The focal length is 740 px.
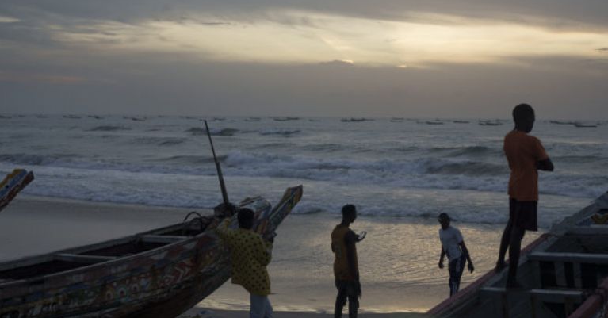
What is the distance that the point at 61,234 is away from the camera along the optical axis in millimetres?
16847

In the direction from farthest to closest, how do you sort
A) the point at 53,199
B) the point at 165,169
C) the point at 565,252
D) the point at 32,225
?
the point at 165,169 > the point at 53,199 > the point at 32,225 > the point at 565,252

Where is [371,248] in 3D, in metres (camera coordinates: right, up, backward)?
(1.38, -1.83, -14.99)

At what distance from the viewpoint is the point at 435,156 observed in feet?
133

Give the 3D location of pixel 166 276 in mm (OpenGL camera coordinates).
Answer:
(-1316, -1131, -7194)

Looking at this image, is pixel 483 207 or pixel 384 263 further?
pixel 483 207

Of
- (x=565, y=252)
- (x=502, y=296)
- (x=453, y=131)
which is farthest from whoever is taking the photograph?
(x=453, y=131)

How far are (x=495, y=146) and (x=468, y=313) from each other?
40.9 m

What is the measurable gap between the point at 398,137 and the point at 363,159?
2227cm

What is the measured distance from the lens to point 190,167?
36170mm

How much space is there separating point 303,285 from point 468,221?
8.06 metres

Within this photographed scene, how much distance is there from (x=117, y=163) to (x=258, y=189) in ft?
45.9

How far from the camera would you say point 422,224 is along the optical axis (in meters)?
18.3

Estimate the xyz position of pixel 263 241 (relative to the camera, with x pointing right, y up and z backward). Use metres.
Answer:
(-0.39, -0.80, -7.24)

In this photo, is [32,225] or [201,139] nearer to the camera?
[32,225]

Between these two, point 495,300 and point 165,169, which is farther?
point 165,169

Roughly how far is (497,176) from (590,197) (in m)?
7.22

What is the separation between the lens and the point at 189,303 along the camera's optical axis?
7.79 m

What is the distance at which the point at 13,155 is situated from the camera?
142 ft

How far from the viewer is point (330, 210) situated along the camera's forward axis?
68.0 ft

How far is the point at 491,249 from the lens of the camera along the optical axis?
14828mm

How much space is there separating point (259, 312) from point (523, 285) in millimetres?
2529

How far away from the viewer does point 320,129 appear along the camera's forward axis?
249 feet
